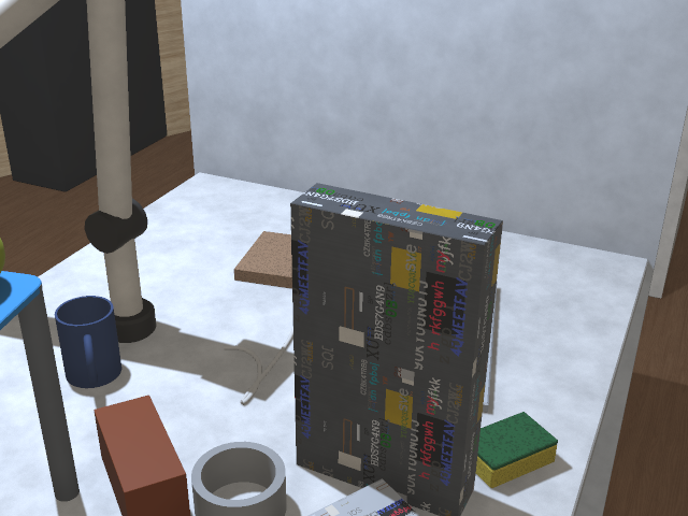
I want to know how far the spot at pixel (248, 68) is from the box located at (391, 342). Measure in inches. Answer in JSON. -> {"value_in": 33.7}
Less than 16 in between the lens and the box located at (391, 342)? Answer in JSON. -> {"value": false}
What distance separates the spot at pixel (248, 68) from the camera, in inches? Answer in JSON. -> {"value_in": 60.0}
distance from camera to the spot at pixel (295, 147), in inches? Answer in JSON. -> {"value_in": 61.3}
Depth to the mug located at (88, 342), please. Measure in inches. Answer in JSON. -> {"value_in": 39.7}
